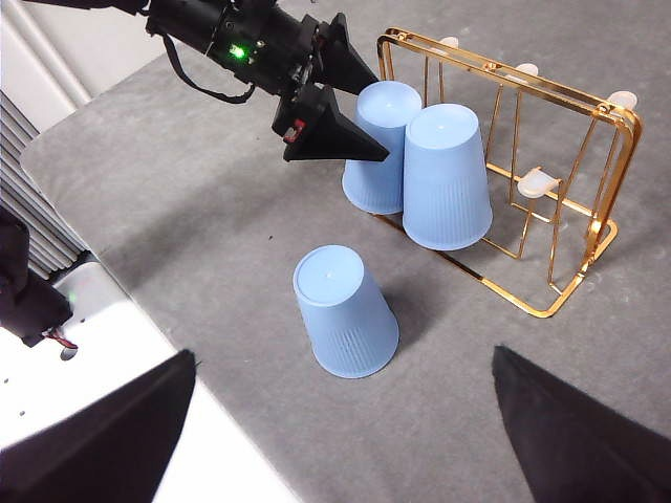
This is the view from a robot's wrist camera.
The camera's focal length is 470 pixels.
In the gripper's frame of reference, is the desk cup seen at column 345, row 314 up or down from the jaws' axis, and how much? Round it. Down by 9 centimetres.
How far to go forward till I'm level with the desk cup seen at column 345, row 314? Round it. 20 centimetres.
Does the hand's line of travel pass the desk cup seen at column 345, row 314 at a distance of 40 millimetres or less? No.
